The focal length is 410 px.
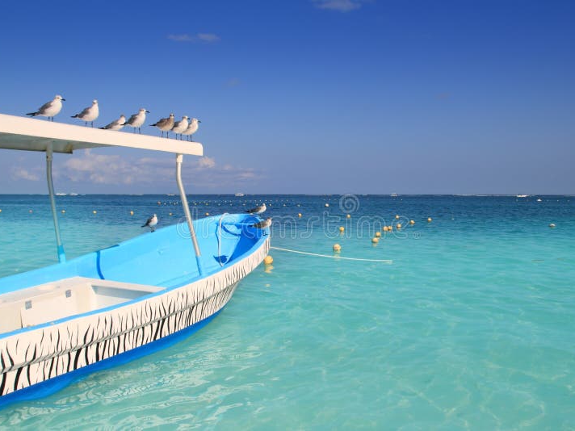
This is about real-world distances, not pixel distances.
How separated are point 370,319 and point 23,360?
581 cm

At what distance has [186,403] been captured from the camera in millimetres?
5005

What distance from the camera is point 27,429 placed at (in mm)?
4443

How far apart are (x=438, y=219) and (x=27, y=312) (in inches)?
1434

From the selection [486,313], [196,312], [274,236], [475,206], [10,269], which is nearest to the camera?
[196,312]

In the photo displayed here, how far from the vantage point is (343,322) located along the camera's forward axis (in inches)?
309

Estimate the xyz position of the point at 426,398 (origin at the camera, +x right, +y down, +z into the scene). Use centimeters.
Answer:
(174, 228, 505)

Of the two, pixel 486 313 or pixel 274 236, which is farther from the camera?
pixel 274 236

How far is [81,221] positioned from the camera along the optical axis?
35287mm

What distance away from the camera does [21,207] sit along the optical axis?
63255mm

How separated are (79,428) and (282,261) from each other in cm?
1054

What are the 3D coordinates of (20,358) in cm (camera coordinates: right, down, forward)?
(-260, 140, 407)

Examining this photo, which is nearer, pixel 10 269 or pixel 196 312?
pixel 196 312

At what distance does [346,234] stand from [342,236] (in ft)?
4.53

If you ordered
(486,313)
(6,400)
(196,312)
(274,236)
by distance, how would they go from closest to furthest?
1. (6,400)
2. (196,312)
3. (486,313)
4. (274,236)

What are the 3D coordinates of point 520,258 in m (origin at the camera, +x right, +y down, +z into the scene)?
(8.76, 1.63, 15.13)

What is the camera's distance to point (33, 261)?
1484cm

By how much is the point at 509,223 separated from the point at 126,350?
108ft

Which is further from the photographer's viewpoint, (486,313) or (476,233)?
(476,233)

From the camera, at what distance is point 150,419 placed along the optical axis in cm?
465

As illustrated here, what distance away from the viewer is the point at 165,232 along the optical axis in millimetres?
10678

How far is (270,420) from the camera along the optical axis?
4655 millimetres

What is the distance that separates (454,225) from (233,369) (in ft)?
91.0
